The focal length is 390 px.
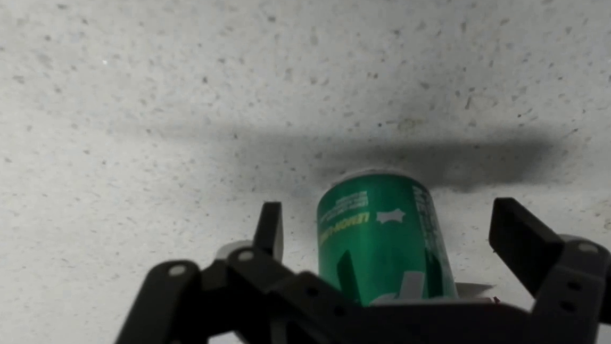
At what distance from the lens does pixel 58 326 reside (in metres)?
0.328

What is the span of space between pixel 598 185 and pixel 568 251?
0.356ft

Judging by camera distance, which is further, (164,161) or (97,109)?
(164,161)

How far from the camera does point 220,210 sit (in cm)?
20.2

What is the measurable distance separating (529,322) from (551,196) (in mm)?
146

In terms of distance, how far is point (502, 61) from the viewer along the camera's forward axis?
0.135 meters

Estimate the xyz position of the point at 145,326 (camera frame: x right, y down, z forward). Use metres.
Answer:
(-0.035, 0.034, 0.086)

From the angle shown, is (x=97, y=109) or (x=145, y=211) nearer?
(x=97, y=109)

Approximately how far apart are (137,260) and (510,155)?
0.218 metres

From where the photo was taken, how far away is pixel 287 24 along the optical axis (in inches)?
4.88

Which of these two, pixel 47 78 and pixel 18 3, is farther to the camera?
pixel 47 78

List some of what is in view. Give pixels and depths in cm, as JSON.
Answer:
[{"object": "green can", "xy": [381, 223], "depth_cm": 15.8}]

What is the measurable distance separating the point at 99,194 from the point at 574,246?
196 millimetres

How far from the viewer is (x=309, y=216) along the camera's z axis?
0.208 m

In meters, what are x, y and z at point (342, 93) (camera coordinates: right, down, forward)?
(0.014, -0.029, 0.145)

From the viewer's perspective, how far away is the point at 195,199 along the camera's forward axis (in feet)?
0.641

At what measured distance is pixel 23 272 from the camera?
25.3 centimetres

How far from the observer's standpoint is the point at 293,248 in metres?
0.234
